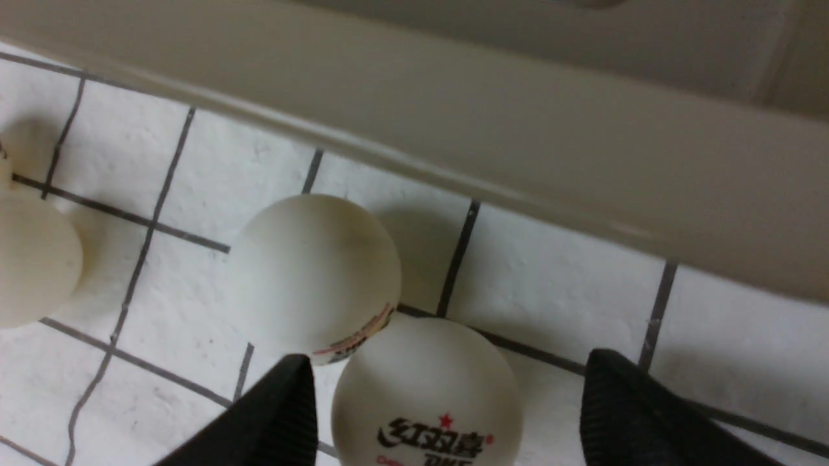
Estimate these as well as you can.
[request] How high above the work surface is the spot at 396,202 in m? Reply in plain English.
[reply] It's 0.000 m up.
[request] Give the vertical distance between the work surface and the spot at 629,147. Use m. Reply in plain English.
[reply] It's 0.088 m up.
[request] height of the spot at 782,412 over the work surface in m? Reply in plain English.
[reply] Its height is 0.000 m.
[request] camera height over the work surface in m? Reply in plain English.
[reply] It's 0.144 m up.
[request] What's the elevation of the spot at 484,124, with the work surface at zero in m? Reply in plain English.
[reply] It's 0.088 m up.
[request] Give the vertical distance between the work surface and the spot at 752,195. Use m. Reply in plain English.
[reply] It's 0.088 m up.
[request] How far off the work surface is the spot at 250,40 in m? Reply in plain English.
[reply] It's 0.088 m up.
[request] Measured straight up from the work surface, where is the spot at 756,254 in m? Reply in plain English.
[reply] It's 0.087 m up.
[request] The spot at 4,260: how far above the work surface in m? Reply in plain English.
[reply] It's 0.028 m up.
